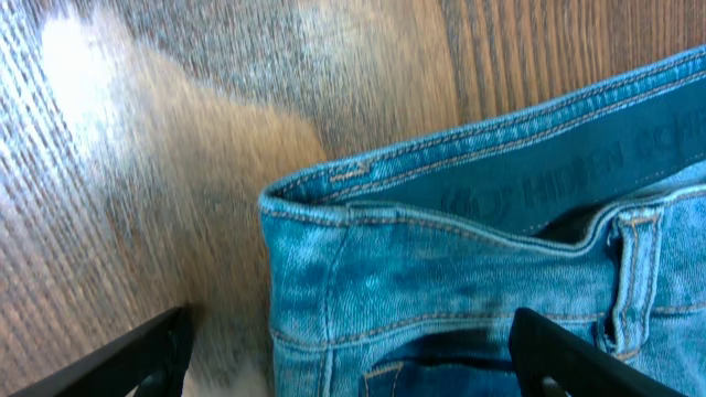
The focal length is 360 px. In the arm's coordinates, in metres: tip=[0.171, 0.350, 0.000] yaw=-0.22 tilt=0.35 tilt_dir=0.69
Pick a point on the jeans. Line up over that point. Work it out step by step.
Jeans: pixel (533, 210)
Going straight down, the gripper lands at: (349, 323)
Offset right in the image: about 0.063 m
Offset up in the image: about 0.026 m
Image right, in the arm's axes = (cos(yaw), sin(yaw)) = (cos(-0.22), sin(-0.22)) = (0.976, -0.218)
Image up, in the arm's axes = (-sin(yaw), cos(yaw)) = (0.218, 0.976)
Move = offset right * image right + offset up * image up = 0.063 * (0.976, -0.218) + 0.026 * (0.218, 0.976) = (0.067, 0.012) m
New position = tip + move = (0.171, 0.350) + (0.067, 0.012) = (0.238, 0.362) m
Distance to move = sqrt(0.067^2 + 0.012^2) = 0.068 m
Lined up already (within 0.02 m)? 0.068 >= 0.02, so no
